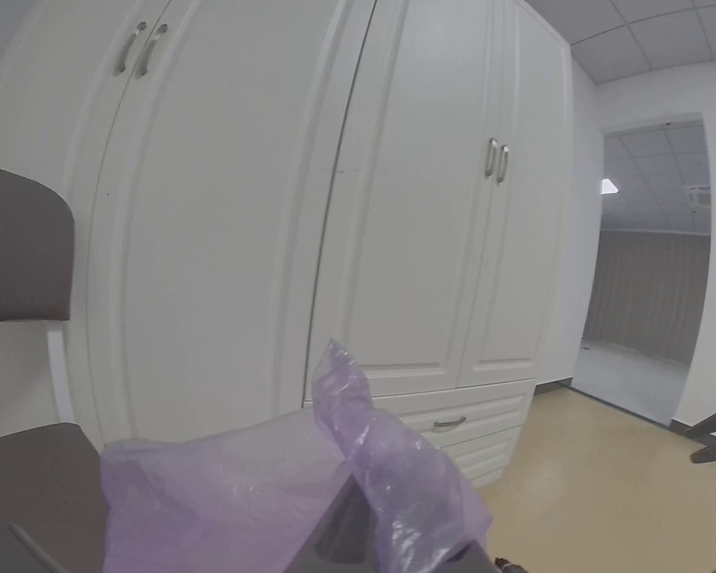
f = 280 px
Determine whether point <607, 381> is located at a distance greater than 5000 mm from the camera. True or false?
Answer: False
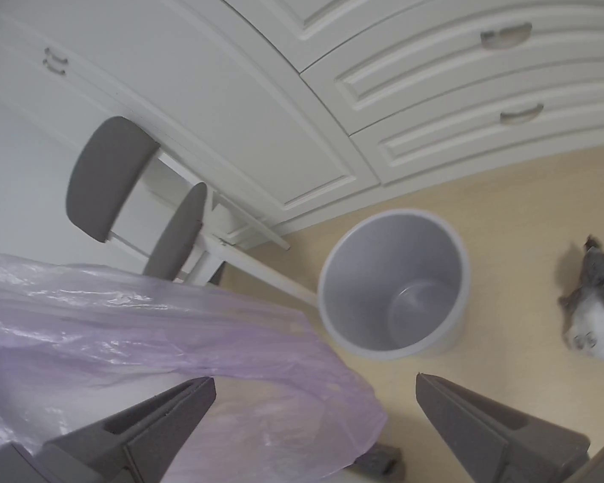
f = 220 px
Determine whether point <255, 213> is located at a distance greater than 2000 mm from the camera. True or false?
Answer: False
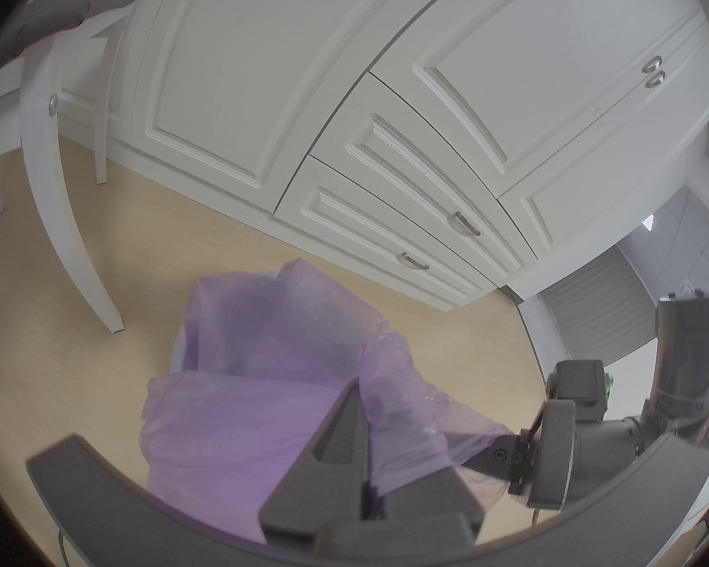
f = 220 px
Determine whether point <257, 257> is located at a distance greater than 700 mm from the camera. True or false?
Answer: False
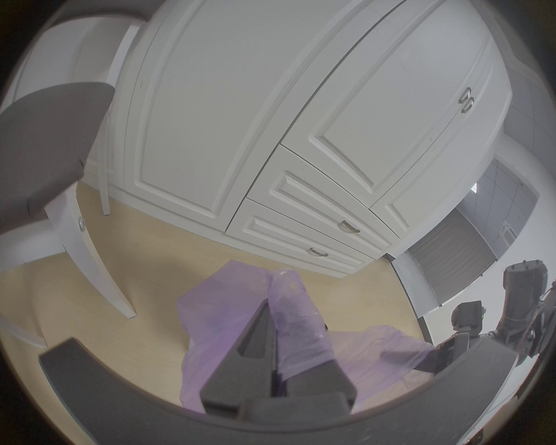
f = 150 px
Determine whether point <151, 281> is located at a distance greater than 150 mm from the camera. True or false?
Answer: True
